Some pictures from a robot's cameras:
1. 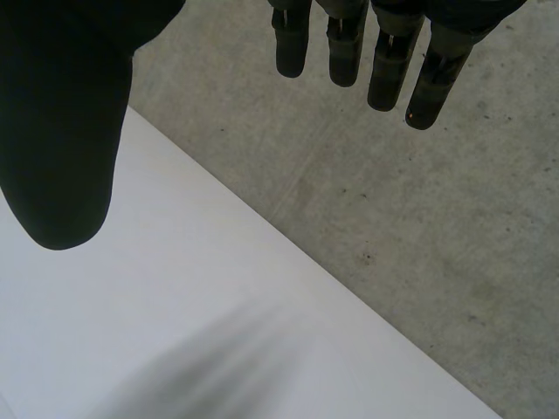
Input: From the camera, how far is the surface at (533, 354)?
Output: 561 mm
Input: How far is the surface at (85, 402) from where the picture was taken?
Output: 256 mm
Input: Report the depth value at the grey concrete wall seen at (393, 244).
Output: 642 mm
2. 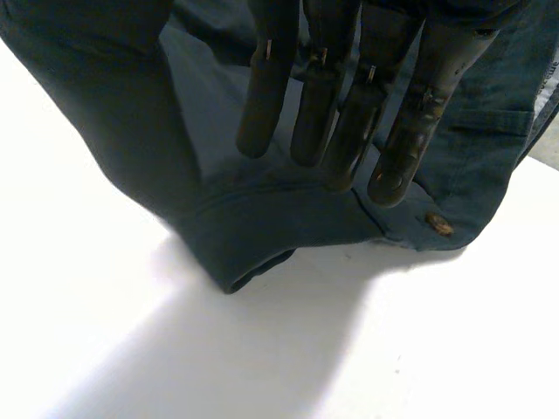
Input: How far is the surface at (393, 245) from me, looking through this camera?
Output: 202 mm
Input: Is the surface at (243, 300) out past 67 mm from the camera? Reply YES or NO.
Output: YES
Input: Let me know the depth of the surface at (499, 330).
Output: 175 mm
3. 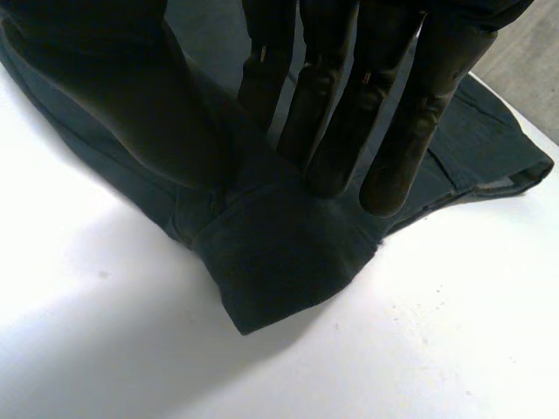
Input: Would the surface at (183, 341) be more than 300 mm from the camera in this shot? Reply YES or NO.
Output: NO
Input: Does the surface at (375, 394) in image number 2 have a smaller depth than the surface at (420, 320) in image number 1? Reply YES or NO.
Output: YES
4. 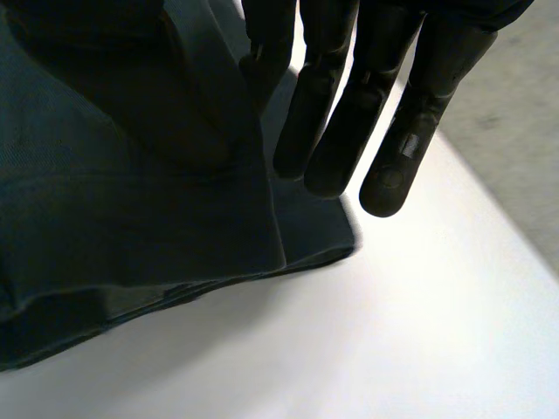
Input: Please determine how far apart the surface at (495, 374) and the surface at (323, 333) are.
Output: 214 mm
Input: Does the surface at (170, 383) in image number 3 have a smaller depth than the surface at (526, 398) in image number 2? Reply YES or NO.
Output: YES
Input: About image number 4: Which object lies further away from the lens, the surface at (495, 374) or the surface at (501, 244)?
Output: The surface at (501, 244)
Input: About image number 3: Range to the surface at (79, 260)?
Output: 126 mm
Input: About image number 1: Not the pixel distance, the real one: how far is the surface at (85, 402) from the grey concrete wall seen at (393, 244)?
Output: 535 mm
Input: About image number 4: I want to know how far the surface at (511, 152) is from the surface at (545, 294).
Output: 229 mm
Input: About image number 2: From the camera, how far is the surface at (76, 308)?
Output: 120 mm
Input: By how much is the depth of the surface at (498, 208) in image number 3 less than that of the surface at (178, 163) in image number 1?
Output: 450 mm
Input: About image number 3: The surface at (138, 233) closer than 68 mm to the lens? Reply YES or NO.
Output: NO
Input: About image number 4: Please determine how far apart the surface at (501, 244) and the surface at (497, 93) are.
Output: 247 mm
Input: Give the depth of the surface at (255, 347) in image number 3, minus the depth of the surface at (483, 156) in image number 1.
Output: -434 mm
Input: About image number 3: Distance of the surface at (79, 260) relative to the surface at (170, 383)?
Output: 56 mm
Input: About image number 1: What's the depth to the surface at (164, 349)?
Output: 330 mm
